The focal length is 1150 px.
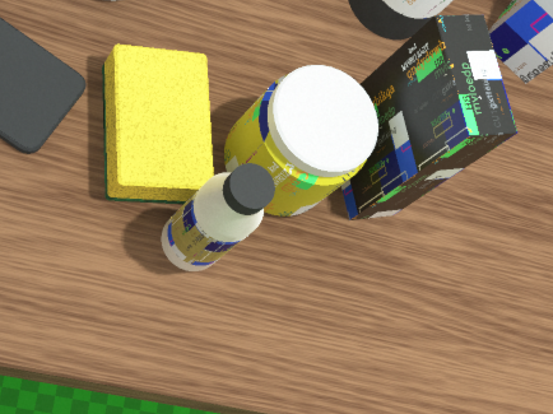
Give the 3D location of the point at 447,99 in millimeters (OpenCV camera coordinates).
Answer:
(111, -69, 740)

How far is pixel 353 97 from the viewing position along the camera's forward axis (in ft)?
2.620

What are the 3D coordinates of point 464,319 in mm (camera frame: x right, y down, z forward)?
(145, 87, 890)

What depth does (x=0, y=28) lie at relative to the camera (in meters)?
0.811

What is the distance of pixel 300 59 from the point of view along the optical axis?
35.73 inches

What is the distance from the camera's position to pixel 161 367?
0.787 m

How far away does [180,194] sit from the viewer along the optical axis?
80.8 centimetres

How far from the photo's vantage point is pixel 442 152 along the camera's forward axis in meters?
0.752

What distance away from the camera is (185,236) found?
30.50 inches

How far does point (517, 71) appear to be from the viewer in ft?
3.226

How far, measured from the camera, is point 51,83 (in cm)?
81.3

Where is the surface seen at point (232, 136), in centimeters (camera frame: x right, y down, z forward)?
(-3.2, -5.1, 83.8)
